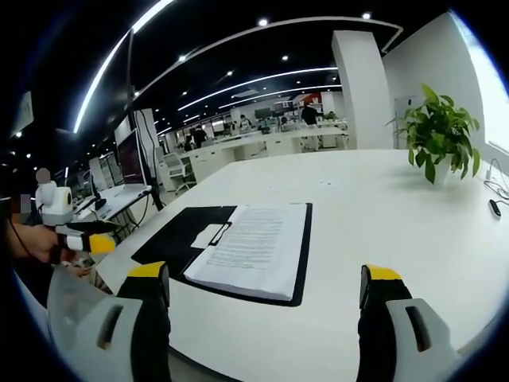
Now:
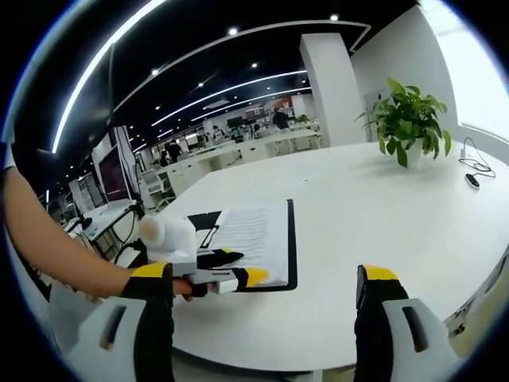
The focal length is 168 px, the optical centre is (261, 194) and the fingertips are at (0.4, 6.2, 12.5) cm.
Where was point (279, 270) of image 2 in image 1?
[285, 281]
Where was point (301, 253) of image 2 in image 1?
[311, 265]
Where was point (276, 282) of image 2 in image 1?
[280, 295]
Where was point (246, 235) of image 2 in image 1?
[258, 236]
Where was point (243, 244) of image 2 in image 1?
[253, 246]
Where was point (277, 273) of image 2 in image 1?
[282, 284]
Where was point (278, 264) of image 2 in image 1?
[286, 274]
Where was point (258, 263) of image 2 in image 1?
[265, 268]
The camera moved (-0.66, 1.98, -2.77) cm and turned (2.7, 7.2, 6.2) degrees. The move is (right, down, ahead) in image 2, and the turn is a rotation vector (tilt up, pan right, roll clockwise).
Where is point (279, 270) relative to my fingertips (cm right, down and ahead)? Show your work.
Match in image 1: (285, 281)
Lens distortion: too large to triangulate
Depth by eye ~ 26.6 cm
Right of the camera ~ 3.1 cm
Down from the camera ~ 13.0 cm
From the fingertips = (right, down, depth) - fingertips = (3.1, 13.0, 26.6) - (0.4, 6.2, 12.5) = (2.7, 6.8, 14.1) cm
If I closed now, would that point be between the fingertips? no
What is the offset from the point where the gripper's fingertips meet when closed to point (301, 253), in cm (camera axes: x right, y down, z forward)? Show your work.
Match in image 1: (311, 265)
Lens distortion: too large to triangulate
Depth by eye ~ 30.5 cm
Right of the camera ~ 7.7 cm
Down from the camera ~ 11.4 cm
From the fingertips = (right, down, depth) - fingertips = (7.7, 11.4, 30.5) - (0.4, 6.2, 12.5) = (7.3, 5.2, 18.0) cm
If I closed now, would that point be between the fingertips? no
